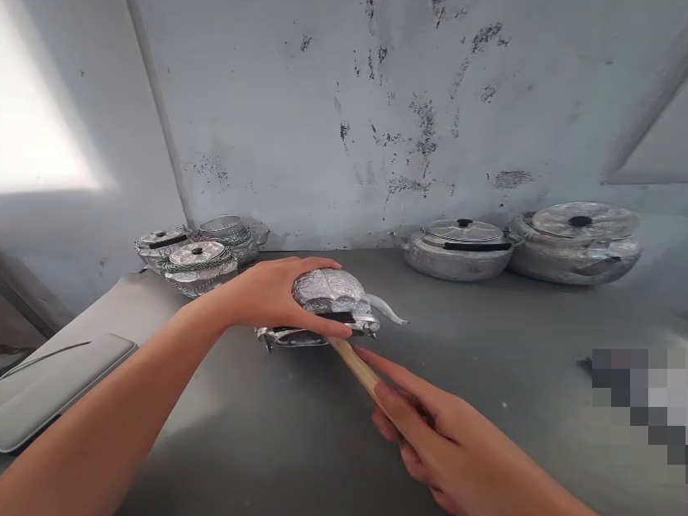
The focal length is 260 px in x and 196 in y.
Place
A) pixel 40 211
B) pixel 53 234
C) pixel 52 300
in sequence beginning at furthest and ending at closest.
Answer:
pixel 52 300 → pixel 53 234 → pixel 40 211

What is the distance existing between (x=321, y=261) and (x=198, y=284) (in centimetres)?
23.0

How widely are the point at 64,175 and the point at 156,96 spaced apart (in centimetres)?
38.2

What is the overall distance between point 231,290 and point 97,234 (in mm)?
747

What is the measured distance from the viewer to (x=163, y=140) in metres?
0.43

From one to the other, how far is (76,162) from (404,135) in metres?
0.74

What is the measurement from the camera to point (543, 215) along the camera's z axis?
57.5 cm

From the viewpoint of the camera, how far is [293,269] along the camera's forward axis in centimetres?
27.6

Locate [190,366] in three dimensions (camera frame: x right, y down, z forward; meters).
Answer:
(-0.126, 0.126, 0.200)

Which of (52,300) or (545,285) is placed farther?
(52,300)

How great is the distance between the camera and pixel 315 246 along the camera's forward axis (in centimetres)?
69.5

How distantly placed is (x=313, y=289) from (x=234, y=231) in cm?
32.2

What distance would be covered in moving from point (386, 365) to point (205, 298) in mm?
188

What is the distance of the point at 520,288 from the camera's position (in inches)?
21.22

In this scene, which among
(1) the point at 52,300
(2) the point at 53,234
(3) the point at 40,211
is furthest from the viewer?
(1) the point at 52,300

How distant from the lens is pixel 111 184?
48.4 centimetres

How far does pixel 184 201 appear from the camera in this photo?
563mm

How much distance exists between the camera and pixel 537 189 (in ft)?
2.16

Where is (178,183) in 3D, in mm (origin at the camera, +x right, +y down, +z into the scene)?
(-385, -239, 524)

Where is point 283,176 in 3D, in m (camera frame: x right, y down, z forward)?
(-0.125, -0.241, 0.554)

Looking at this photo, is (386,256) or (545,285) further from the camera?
(386,256)

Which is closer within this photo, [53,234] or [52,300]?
[53,234]

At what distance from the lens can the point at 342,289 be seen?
307 mm
